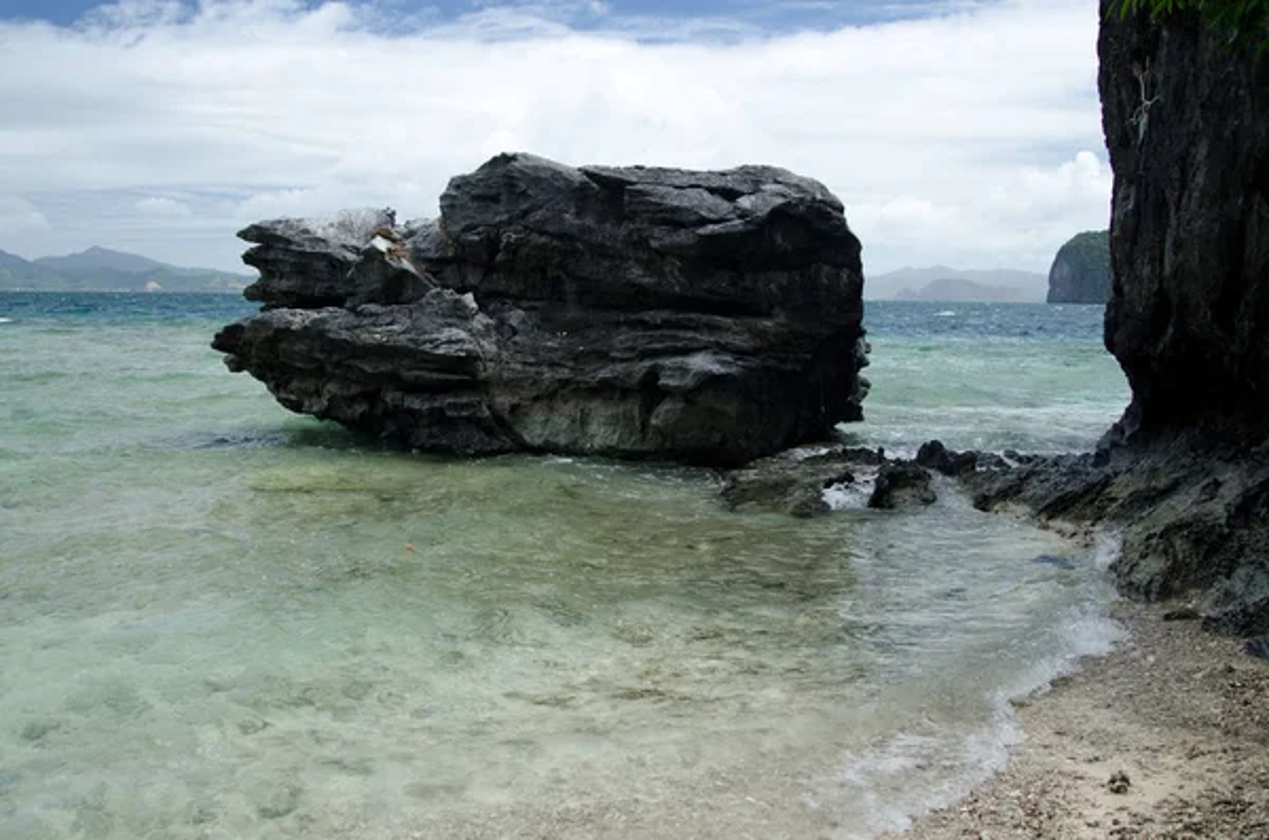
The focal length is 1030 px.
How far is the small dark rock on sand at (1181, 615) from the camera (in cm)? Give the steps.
Opposite edges: (1162, 617), (1200, 615)
Physical size ≈ 35.1 cm
Apparent size = sqrt((1200 - 1162)^2 + (617 - 615)^2) = 38 px
Distance from the camera = focal length * physical size / apparent size = 1030 * 35.1 / 38 = 951.4 cm
